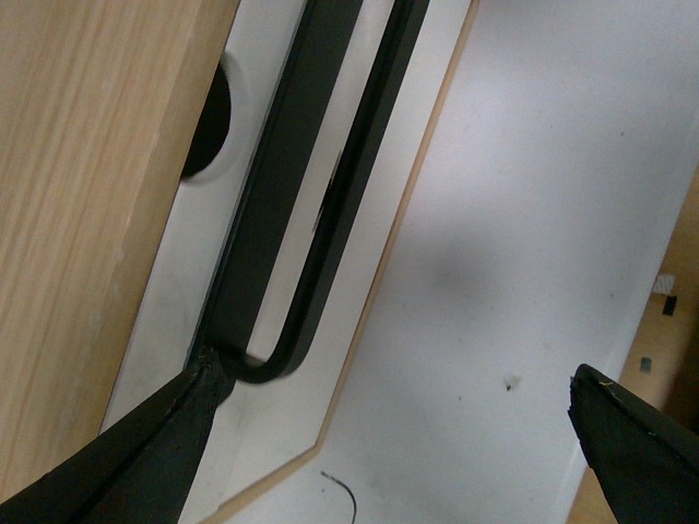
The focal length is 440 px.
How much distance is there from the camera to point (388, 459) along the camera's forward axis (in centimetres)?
29.7

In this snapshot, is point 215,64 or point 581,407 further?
point 215,64

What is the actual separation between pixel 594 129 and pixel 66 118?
0.901 ft

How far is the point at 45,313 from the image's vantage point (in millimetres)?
131

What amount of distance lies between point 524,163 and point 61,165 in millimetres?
250

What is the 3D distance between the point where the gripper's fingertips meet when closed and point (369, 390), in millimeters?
214

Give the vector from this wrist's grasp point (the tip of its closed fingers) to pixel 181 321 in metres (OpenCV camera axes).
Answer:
(-0.063, -0.004, 0.039)

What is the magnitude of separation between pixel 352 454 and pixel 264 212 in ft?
0.719

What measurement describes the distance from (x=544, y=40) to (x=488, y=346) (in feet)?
0.658

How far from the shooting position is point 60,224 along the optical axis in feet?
0.435

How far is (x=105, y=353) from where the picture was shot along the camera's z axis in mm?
121

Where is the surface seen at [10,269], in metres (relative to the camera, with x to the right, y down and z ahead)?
(-0.110, 0.000, 0.140)

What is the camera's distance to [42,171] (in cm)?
13.9

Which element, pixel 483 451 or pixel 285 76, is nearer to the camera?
pixel 285 76

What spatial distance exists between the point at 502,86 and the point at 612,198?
0.100 metres

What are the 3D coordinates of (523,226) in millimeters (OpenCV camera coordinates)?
(110, -27, 275)

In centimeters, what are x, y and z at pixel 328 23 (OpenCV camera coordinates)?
(-0.7, -8.5, 15.0)

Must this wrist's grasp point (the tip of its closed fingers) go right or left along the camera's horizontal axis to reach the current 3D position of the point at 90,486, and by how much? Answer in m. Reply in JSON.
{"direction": "left", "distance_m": 0.047}

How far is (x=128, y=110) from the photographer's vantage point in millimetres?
122

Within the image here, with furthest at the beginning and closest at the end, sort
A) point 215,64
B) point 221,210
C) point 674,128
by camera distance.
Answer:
point 674,128, point 221,210, point 215,64

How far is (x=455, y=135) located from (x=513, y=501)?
23.7cm

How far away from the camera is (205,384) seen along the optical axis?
0.093 m

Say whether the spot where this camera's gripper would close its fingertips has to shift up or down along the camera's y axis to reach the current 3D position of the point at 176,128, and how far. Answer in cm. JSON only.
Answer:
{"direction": "up", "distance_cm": 5.9}

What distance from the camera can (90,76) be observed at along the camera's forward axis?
0.131 meters

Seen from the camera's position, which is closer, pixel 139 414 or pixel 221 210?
pixel 139 414

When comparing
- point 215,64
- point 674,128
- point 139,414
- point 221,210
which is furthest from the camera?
point 674,128

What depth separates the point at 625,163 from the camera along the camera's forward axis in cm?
25.7
